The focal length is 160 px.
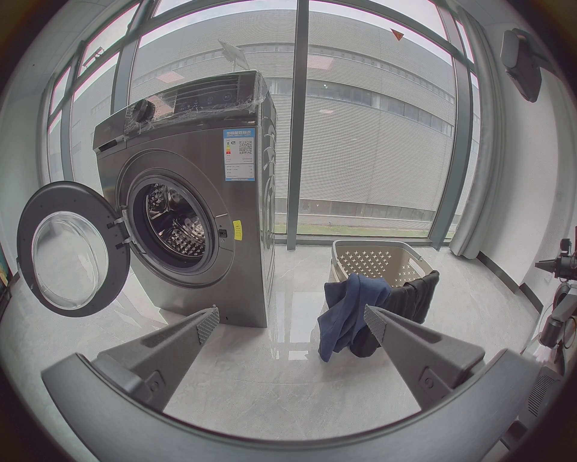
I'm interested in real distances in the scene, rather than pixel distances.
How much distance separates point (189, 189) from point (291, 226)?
0.80 meters

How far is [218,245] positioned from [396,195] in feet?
4.53

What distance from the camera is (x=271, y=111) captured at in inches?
15.98

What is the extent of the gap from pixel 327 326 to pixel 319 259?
0.66 meters

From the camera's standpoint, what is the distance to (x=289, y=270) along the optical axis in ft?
3.19

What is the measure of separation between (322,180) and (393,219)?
0.77m

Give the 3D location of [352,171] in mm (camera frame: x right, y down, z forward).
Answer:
(485, -436, 1066)

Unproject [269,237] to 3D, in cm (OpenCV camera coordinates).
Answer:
(-6.5, 2.6, 55.3)

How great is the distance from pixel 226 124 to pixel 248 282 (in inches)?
16.87

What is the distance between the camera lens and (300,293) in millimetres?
809

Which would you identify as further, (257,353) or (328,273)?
(328,273)

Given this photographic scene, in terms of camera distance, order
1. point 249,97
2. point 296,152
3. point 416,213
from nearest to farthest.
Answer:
point 249,97 < point 296,152 < point 416,213

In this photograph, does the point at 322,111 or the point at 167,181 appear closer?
the point at 167,181

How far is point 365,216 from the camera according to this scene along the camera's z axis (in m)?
1.24

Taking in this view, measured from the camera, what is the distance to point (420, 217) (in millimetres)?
1237

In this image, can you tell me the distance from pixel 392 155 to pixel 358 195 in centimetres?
42.9

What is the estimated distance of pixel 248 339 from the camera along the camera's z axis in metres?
0.56

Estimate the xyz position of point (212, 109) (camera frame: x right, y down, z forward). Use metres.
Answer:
(-0.150, -0.241, 0.245)

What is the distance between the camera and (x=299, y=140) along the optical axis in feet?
2.75

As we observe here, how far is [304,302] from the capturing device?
75.0 centimetres

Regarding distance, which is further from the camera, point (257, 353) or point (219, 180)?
point (257, 353)

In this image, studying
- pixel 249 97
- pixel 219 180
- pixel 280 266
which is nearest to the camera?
pixel 249 97

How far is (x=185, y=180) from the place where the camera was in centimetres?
33.3
